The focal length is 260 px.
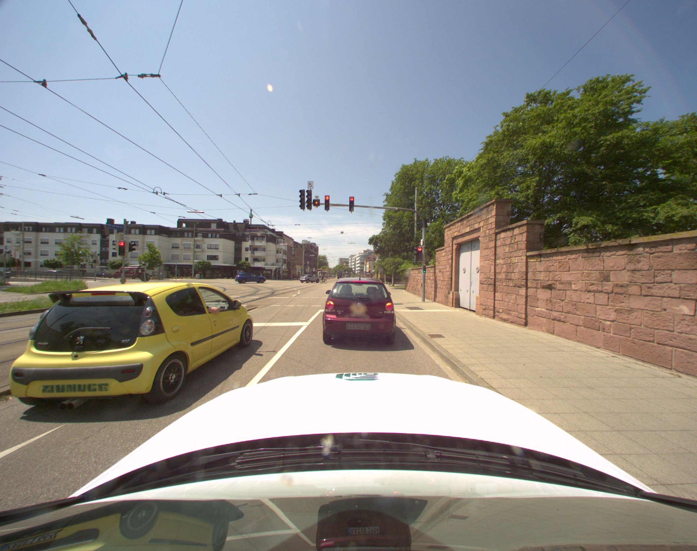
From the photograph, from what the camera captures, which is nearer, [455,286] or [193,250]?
[455,286]

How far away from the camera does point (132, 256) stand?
6173cm

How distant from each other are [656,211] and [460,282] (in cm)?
788

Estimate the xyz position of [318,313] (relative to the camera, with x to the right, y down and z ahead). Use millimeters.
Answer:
(-1333, 1503, 9955)

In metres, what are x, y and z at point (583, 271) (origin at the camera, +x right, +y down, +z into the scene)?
(4.63, -0.04, 5.24)

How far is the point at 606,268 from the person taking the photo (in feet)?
15.7

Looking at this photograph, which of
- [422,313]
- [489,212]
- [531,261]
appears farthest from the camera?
[422,313]

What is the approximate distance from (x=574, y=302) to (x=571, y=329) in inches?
22.8

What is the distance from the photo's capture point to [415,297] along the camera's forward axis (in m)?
18.1

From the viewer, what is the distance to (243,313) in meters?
5.46

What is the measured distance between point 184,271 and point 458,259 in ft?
235

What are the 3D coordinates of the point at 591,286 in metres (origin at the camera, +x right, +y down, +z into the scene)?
(4.64, 0.25, 5.08)

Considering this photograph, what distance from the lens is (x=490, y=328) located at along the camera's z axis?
6.91 meters

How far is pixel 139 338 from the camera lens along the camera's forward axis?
2959 mm

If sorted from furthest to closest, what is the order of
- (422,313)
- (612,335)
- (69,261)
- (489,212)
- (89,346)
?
(69,261) > (422,313) > (489,212) > (612,335) > (89,346)

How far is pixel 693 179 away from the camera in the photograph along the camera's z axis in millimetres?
13471

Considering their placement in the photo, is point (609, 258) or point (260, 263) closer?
point (609, 258)

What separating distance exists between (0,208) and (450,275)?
4479 cm

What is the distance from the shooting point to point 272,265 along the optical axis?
72460 mm

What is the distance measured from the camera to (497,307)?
27.4 feet

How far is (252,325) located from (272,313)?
4.61m

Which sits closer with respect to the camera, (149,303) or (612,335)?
(149,303)

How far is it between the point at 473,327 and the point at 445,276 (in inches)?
246
